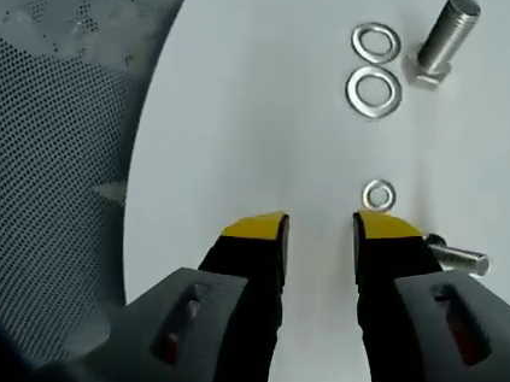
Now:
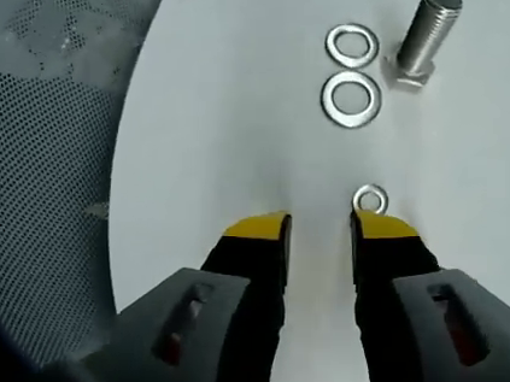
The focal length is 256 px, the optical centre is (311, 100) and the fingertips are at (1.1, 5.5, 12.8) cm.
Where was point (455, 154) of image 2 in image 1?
[466, 151]
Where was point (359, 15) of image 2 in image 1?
[383, 15]
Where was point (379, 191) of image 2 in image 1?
[388, 187]
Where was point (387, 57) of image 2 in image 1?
[408, 55]
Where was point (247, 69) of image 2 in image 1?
[274, 60]
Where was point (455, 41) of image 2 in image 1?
[472, 45]
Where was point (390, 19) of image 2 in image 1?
[412, 21]
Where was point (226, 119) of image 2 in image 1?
[250, 109]
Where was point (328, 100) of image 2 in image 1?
[352, 91]
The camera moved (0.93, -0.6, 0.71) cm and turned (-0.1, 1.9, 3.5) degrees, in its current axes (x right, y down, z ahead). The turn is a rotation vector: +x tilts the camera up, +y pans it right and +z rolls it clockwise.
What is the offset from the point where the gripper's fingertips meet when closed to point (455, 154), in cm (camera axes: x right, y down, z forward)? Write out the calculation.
In image 1: (466, 151)
Lens distortion: large, but it has little effect on this depth
Corrected for the turn = (466, 151) rotated by (0.1, -1.9, -3.5) degrees = (457, 140)
Shift in y = 140 - 154 = -14 px
Pixels from centre = 140 - 100 = 40 px
Depth = (focal length * move down - pixels from centre * move ahead) / shift = (256 * (-0.6) - 40 * 0.71) / (-14) = (-153.6 - 28.4) / (-14) = -182 / (-14) = 13.0 cm
Right of the camera: about 8.3 cm
Down from the camera: about 3.2 cm
Offset = (right, down, depth) - fingertips = (8.3, 3.2, 13.0) - (1.1, 5.5, 12.8) = (7.2, -2.3, 0.2) cm
Between the fingers? no
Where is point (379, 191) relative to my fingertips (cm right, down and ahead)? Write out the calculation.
In image 1: (388, 187)
Lens distortion: too large to triangulate
Depth by eye: about 12.8 cm
Right of the camera: about 3.7 cm
Down from the camera: about 4.9 cm
Offset = (right, down, depth) - fingertips = (3.7, 4.9, 12.8) - (1.1, 5.5, 12.8) = (2.6, -0.6, 0.0) cm
Between the fingers? maybe
